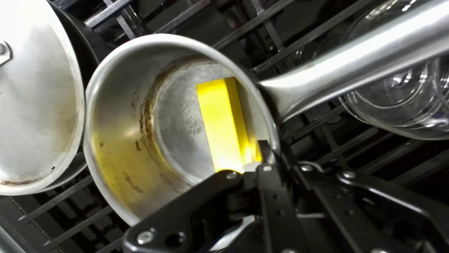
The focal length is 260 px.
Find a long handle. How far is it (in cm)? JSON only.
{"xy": [409, 40], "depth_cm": 13.4}
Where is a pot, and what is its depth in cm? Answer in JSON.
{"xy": [147, 151], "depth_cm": 24.9}
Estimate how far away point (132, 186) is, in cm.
22.4
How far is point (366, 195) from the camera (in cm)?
11.1
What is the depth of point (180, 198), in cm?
10.5
